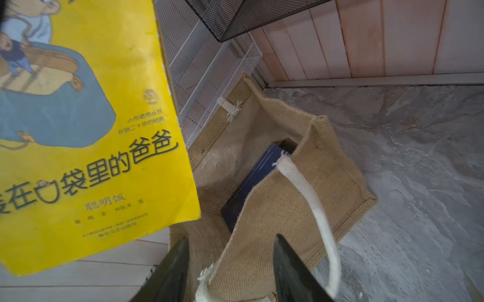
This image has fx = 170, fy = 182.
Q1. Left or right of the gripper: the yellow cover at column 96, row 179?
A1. Left

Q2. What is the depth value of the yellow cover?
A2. Approximately 0.118 meters

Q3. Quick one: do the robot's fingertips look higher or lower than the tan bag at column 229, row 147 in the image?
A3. Lower

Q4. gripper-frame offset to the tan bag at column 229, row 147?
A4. Left 0.008 meters / down 0.044 meters / forward 0.209 meters

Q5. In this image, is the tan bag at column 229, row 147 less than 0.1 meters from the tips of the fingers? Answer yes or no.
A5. No

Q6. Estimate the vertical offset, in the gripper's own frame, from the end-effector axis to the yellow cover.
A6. Up 0.017 meters

